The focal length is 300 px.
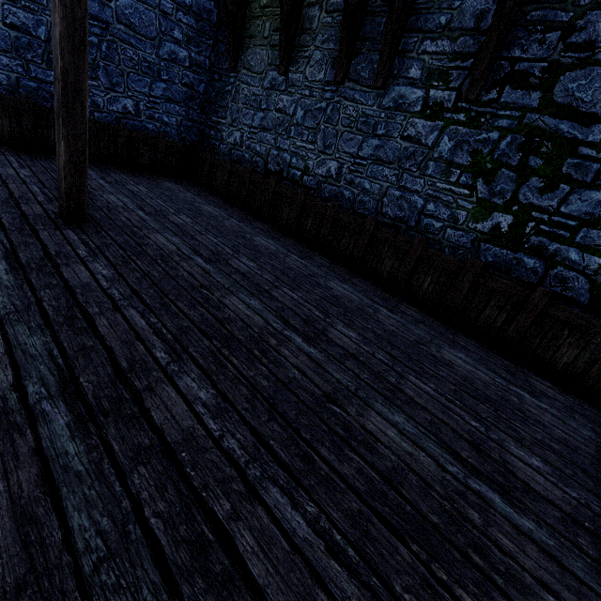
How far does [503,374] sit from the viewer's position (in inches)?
154

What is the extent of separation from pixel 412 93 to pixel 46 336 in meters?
6.25

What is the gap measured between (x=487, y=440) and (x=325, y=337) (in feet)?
5.73

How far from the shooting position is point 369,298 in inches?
194

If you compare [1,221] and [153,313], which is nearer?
[153,313]

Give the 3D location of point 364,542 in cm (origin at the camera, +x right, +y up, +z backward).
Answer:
(34, -128, -159)

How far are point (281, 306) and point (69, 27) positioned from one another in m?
3.73

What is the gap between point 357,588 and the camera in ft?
4.61

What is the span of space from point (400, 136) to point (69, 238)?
546 centimetres

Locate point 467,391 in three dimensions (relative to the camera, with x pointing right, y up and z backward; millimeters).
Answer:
(1812, -985, -3268)

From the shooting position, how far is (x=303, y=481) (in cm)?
179

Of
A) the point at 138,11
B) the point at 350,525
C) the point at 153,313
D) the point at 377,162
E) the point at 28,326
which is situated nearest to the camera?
the point at 350,525

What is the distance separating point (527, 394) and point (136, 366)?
4.20 metres

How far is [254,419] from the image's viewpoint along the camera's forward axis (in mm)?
2086

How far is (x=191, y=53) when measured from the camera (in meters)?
8.05

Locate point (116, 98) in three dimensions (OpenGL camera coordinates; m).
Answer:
(-4.55, 5.01, -7.44)

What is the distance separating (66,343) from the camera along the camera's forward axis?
2.18 metres

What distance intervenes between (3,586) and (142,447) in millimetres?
659

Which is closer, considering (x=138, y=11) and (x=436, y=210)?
(x=436, y=210)

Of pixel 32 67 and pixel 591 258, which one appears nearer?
pixel 591 258

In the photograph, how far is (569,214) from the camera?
414cm

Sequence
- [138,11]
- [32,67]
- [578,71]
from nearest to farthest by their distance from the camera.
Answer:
1. [578,71]
2. [32,67]
3. [138,11]

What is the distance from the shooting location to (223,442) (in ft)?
6.10
